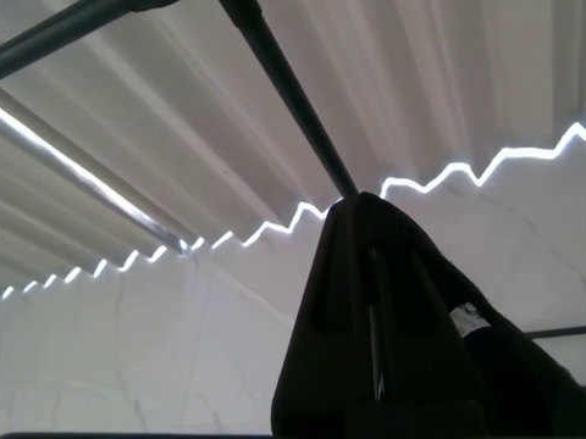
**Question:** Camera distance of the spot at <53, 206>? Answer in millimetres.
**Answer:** That's 1559 millimetres.

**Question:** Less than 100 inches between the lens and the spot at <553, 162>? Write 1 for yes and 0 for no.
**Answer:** 1

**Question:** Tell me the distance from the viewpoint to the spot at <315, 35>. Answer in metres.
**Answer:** Roughly 0.932 metres.

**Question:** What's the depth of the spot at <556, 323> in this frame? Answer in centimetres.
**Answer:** About 99.9 centimetres.

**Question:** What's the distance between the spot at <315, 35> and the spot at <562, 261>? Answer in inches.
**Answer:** Looks like 35.8 inches.

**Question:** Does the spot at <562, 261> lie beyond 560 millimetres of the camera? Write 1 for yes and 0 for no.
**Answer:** 1

